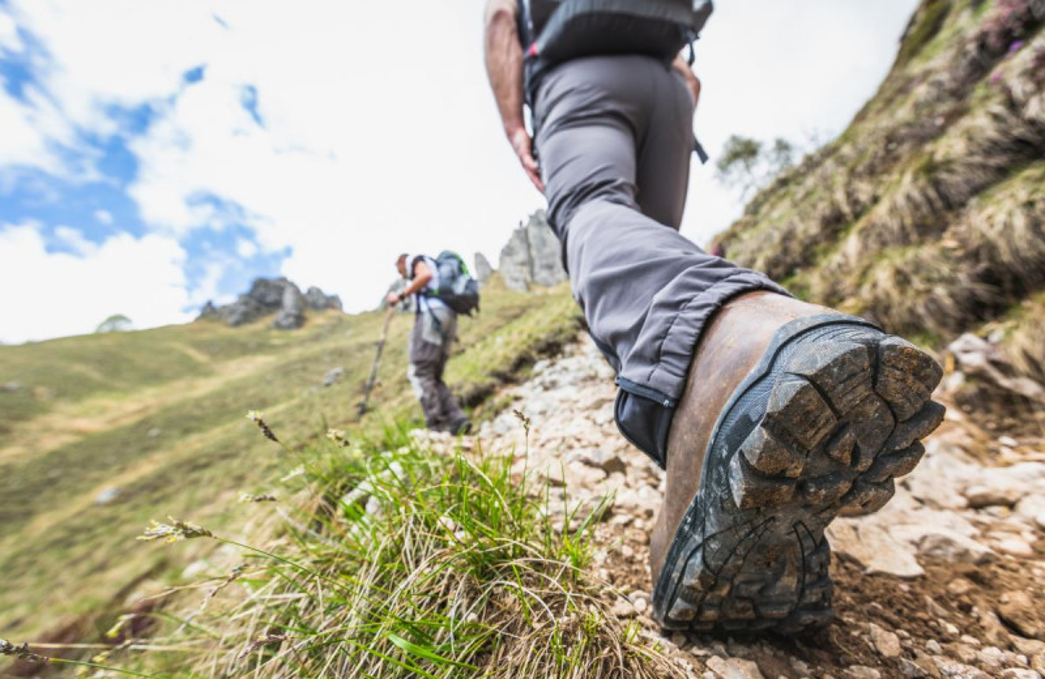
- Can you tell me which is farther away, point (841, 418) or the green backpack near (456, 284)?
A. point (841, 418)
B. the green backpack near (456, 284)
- B
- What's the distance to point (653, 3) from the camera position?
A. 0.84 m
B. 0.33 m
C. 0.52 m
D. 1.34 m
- D
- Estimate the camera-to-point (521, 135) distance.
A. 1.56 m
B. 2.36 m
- A
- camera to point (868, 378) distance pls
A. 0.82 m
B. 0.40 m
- A
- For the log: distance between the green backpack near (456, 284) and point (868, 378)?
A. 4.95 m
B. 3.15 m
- B
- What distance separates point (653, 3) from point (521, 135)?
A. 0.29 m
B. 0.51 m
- B
